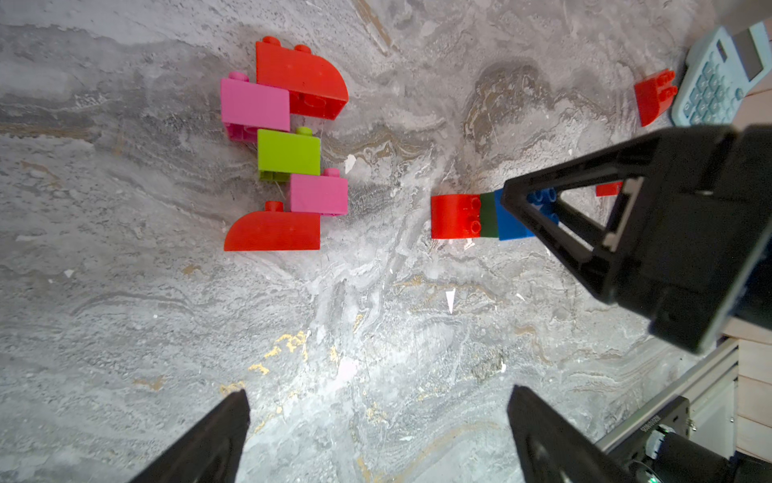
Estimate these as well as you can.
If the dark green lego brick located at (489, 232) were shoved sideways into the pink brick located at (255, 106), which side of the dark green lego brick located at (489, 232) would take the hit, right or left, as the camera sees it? Left.
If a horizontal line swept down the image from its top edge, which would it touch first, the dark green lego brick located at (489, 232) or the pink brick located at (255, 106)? The pink brick.
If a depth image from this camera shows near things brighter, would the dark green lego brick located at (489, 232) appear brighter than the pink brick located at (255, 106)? No.
